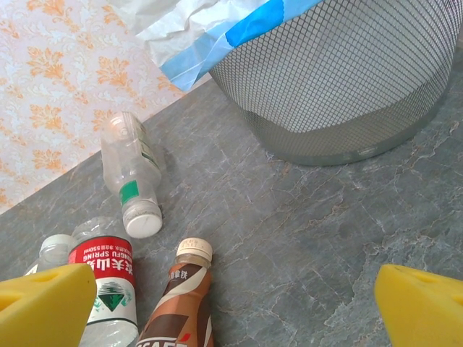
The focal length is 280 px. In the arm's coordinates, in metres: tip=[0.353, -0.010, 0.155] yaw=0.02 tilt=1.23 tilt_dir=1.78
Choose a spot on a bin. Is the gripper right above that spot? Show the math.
Bin: pixel (347, 87)
Where the gripper would land: below the image
Offset right in the image ≈ 0.064 m
Offset up in the image ≈ 0.143 m
Image right, in the arm's axes = (cos(yaw), sin(yaw)) = (cos(0.02), sin(0.02)) = (1.000, 0.020)
Image up, in the arm's axes = (-sin(yaw), cos(yaw)) = (-0.020, 1.000)
Move = offset right × image right + offset up × image up = 0.064 × (1.000, 0.020) + 0.143 × (-0.020, 1.000) = (0.061, 0.144) m
Target = tip + move = (0.353, -0.010) + (0.061, 0.144) = (0.414, 0.134) m
Length of the move = √(0.061² + 0.144²) = 0.156 m
Lined up (within 0.02 m)? 0.156 ≥ 0.02, so no
